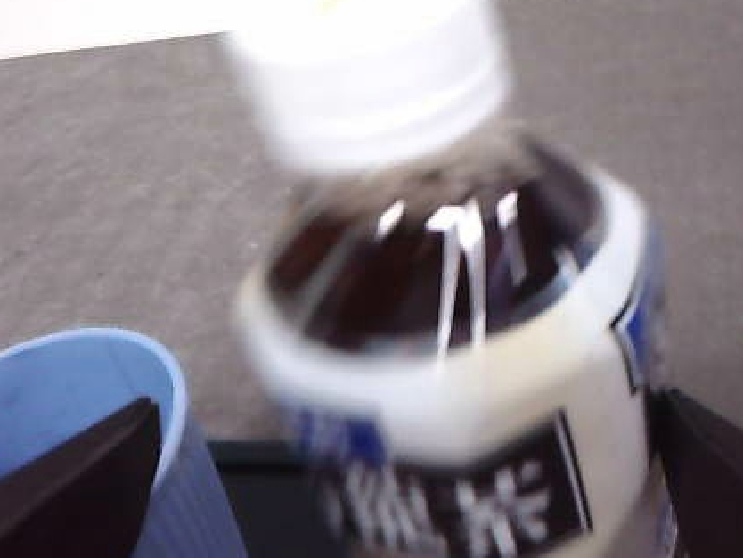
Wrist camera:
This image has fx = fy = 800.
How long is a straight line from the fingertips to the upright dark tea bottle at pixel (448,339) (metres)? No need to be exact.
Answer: 0.03 m
